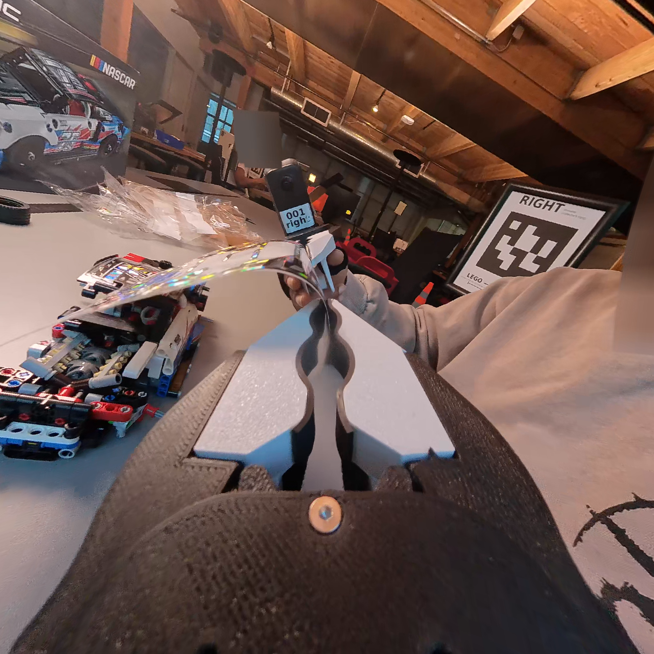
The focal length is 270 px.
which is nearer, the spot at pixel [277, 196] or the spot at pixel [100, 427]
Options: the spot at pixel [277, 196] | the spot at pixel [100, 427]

the spot at pixel [100, 427]

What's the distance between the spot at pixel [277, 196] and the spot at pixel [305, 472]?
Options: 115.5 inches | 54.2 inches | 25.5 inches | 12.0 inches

12.0 inches

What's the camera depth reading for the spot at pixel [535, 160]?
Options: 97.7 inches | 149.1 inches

149.1 inches

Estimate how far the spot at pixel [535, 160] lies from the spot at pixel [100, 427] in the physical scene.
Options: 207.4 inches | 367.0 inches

207.4 inches

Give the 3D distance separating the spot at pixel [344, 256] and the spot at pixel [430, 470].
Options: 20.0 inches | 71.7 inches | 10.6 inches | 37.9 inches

10.6 inches

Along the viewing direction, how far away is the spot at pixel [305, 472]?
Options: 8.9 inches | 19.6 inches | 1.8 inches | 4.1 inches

8.9 inches

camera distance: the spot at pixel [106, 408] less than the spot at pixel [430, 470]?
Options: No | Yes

No

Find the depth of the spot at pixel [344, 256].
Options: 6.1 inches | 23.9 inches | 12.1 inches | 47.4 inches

12.1 inches

